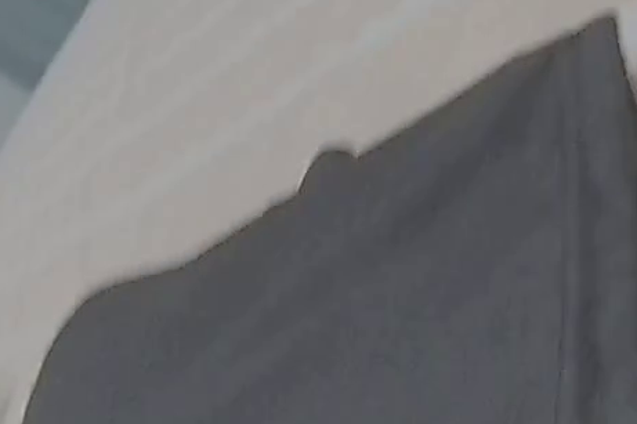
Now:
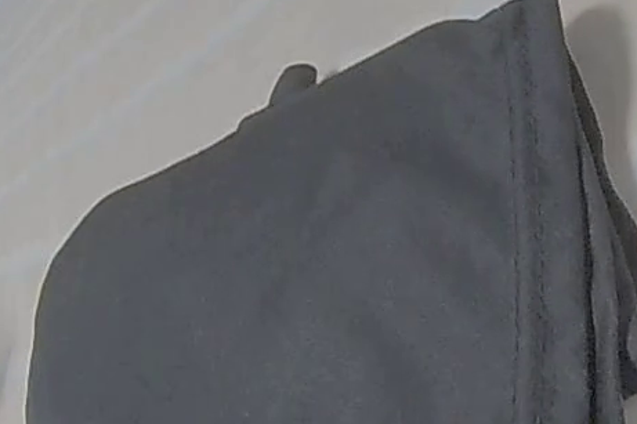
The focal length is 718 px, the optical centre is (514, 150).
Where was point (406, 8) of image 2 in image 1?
[457, 78]
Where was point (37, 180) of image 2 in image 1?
[55, 259]
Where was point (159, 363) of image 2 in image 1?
out of view
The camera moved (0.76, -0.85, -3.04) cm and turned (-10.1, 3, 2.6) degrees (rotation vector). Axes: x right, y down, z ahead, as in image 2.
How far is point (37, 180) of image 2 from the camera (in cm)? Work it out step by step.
In image 1: (55, 259)
Lens distortion: too large to triangulate
Depth by eye ≈ 46.8 cm
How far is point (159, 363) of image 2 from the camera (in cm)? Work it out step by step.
In image 1: out of view, so can't triangulate
Depth by eye ≈ 22.0 cm
